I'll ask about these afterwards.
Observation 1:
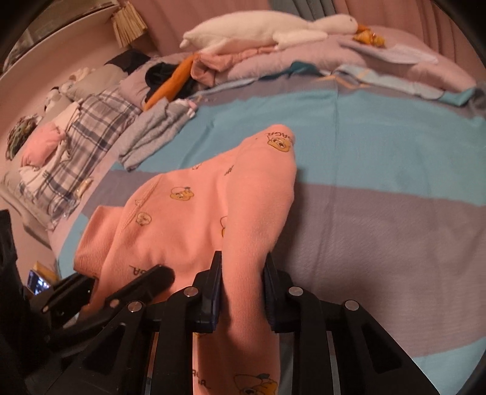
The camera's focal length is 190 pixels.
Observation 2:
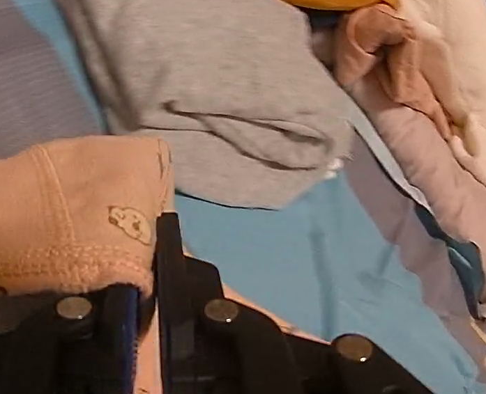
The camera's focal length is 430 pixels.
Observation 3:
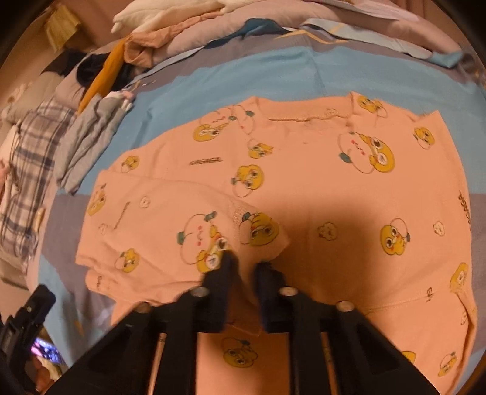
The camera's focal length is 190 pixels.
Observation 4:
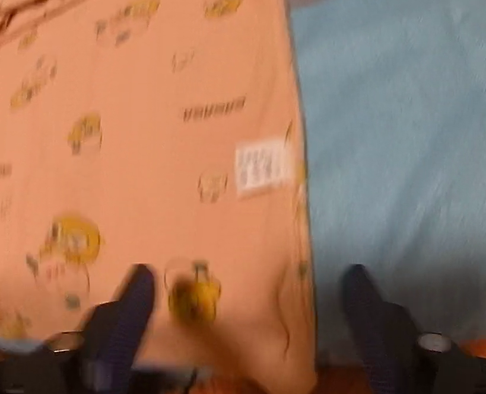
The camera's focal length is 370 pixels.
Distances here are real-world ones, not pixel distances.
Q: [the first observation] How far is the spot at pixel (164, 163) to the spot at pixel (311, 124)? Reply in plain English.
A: About 289 millimetres, straight-line.
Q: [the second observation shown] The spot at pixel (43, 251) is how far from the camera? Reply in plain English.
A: It's about 95 millimetres away.
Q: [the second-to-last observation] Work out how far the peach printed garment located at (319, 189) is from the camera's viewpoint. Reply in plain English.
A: Approximately 123 millimetres.
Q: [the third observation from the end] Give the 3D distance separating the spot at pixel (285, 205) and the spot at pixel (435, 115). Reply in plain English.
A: I'd say 452 millimetres.
